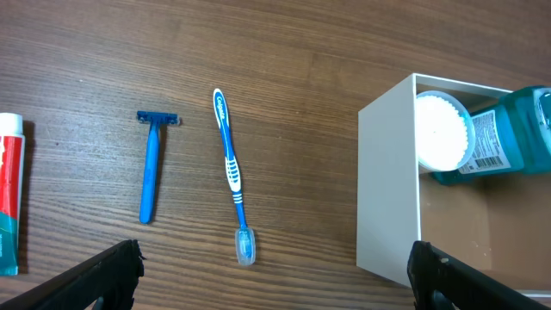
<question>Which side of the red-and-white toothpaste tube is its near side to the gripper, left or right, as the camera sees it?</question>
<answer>right</answer>
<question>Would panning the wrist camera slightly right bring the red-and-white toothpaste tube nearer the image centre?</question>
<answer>no</answer>
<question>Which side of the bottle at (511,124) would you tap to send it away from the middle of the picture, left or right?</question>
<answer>left</answer>
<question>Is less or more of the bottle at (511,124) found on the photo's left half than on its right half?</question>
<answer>less</answer>
